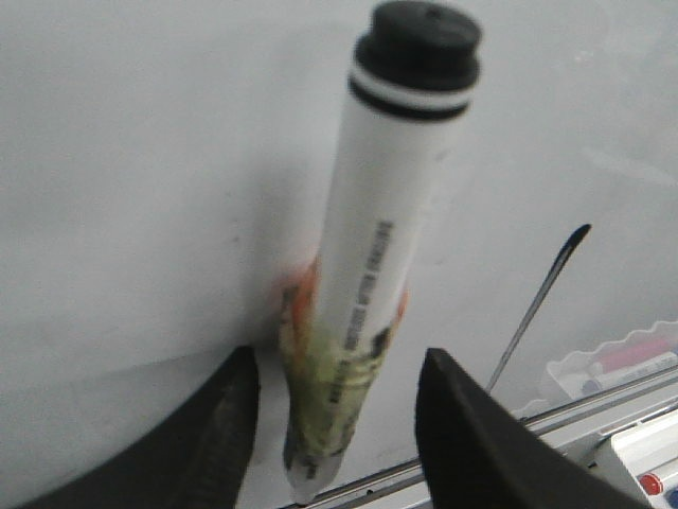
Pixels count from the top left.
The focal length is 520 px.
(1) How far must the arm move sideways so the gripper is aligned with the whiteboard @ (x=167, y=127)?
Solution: 2.6 centimetres to the left.
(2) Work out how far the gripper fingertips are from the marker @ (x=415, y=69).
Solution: Approx. 7.6 centimetres.
